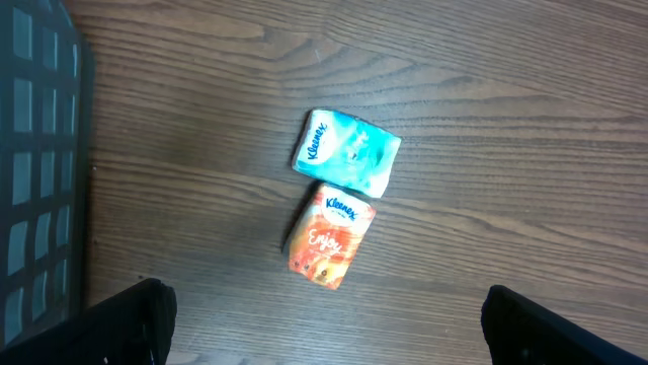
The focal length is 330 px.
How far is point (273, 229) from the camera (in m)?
0.284
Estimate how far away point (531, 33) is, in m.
0.297
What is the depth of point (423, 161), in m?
0.296
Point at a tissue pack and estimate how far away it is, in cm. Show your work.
Pixel: (347, 150)
Edge pixels: (302, 136), (391, 166)
Size in the image = √((391 - 302)² + (166 - 136)²) = 94 px
Real size ≈ 7.5 cm
Depth = focal length × real size / size in the image = 330 × 7.5 / 94 = 26.3 cm
